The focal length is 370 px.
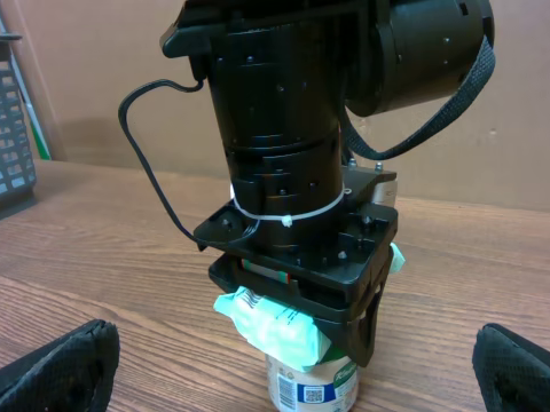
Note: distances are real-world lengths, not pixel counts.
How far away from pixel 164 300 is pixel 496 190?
0.494 meters

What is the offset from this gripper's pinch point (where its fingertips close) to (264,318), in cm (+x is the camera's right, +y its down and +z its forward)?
(-1.1, 2.7, 10.8)

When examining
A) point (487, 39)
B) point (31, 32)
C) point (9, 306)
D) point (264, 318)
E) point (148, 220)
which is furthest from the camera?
point (31, 32)

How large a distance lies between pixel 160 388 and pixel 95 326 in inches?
10.16

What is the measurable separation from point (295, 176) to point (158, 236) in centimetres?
43.1

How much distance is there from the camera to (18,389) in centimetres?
6.6

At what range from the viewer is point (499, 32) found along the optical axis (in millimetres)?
468

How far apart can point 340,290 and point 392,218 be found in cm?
5.5

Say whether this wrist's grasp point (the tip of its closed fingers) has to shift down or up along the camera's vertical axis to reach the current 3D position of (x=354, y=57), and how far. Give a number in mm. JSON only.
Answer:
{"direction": "up", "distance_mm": 97}

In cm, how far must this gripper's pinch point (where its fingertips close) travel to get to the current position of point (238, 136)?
9.0

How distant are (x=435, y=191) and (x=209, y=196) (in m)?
0.390

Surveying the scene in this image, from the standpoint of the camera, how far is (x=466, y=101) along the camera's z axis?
16.9 centimetres

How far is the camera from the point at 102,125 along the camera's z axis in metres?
0.883

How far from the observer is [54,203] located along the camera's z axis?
2.293 feet

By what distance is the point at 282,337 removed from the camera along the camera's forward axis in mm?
196

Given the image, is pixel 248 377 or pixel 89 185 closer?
pixel 248 377

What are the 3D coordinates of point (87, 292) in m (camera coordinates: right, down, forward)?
(-0.216, 0.100, 0.442)

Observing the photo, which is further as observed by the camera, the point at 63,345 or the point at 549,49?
the point at 549,49

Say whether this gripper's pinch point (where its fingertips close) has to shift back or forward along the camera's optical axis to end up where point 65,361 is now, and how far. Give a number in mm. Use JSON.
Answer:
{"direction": "back", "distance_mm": 17}

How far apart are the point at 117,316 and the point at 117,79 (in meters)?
0.584

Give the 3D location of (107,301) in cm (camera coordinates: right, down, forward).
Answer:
(-18.5, 10.6, 42.3)

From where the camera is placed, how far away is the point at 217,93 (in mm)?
151

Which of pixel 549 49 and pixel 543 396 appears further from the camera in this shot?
pixel 549 49

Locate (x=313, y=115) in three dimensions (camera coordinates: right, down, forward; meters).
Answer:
(0.016, -0.037, 0.152)

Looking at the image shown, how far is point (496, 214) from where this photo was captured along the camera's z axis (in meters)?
0.530

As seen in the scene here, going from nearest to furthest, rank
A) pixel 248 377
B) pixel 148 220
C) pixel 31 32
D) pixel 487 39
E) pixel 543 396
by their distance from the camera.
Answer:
pixel 543 396 → pixel 487 39 → pixel 248 377 → pixel 148 220 → pixel 31 32

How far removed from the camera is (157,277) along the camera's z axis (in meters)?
0.457
